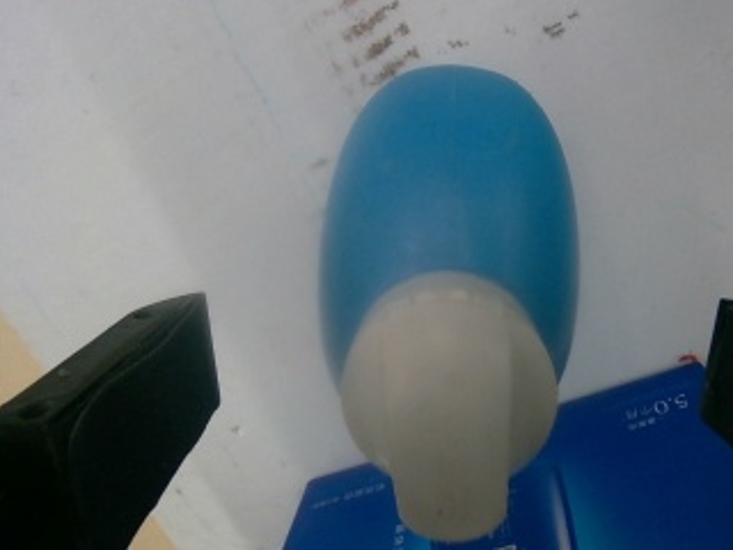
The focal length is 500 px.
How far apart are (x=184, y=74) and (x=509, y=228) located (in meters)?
0.22

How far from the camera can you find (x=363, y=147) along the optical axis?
0.10 m

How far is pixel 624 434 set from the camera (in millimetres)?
237

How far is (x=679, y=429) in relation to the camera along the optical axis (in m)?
0.22

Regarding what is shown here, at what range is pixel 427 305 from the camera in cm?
7.2

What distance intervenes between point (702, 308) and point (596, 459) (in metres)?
0.10

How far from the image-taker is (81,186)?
10.89 inches

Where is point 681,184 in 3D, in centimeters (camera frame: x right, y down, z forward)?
(15.5, -4.5, 23.2)

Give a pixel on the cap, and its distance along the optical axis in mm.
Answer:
[447,422], 66 mm

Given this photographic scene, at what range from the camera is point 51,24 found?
25.0 centimetres

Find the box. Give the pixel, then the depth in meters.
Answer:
(631, 457), 0.223 meters

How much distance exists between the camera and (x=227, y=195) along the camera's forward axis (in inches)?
10.50

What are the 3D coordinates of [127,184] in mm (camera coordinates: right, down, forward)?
(-126, -48, 273)

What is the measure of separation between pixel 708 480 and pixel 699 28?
0.20m

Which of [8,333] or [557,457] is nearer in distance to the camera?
[557,457]

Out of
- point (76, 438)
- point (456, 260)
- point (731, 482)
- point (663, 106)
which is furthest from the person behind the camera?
point (663, 106)

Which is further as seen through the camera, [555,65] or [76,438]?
[555,65]

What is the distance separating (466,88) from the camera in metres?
0.09
